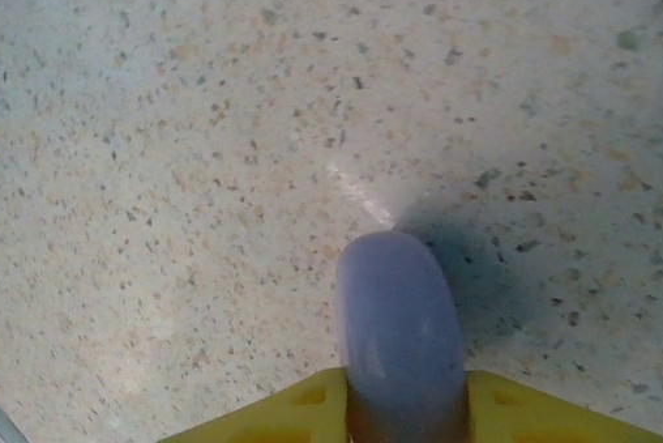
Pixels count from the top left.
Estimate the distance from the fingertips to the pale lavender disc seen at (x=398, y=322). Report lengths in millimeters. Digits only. 19
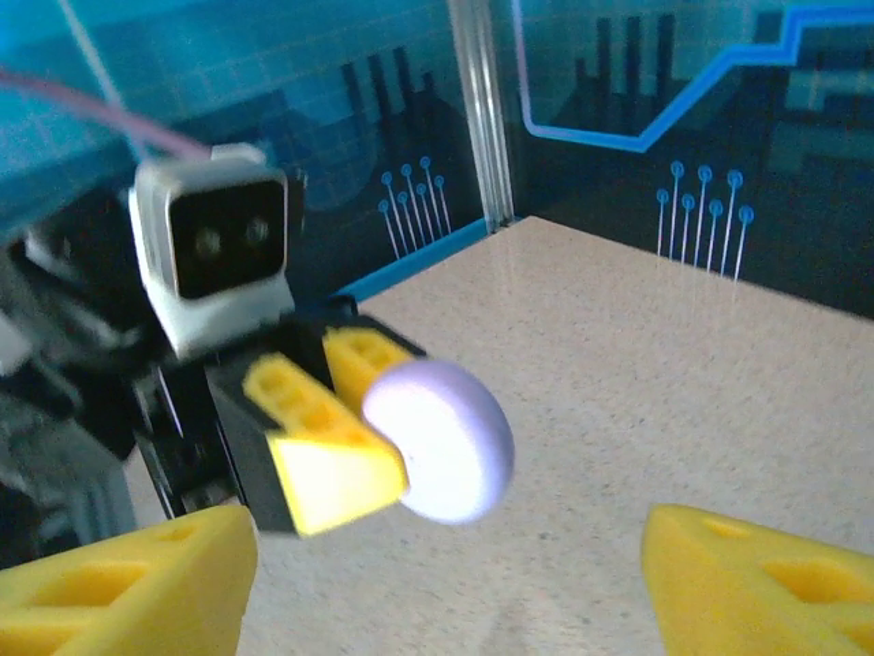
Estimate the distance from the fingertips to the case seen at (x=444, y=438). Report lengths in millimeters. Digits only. 49
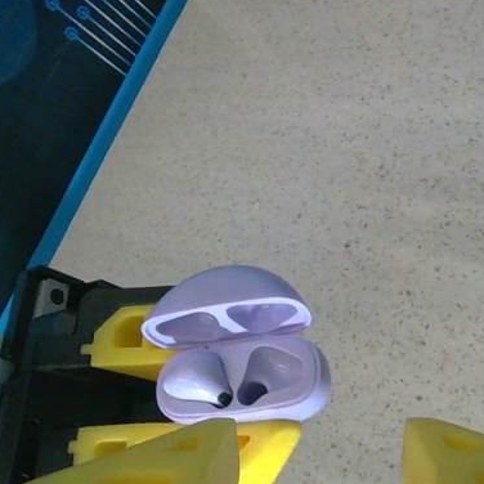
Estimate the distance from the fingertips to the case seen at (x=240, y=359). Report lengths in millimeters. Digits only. 51
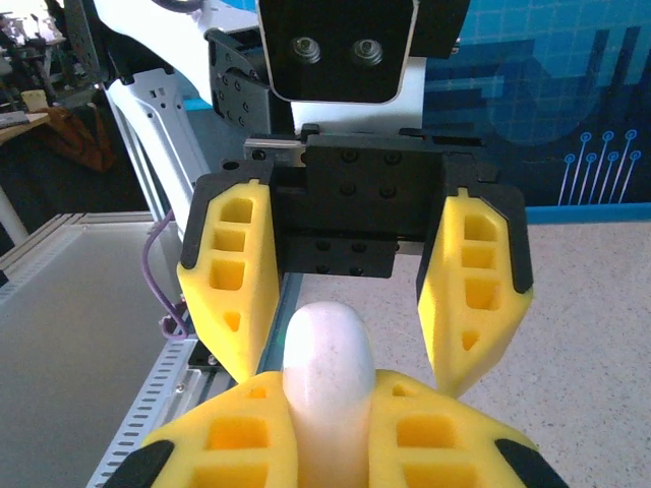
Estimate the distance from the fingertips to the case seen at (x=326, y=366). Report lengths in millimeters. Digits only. 19
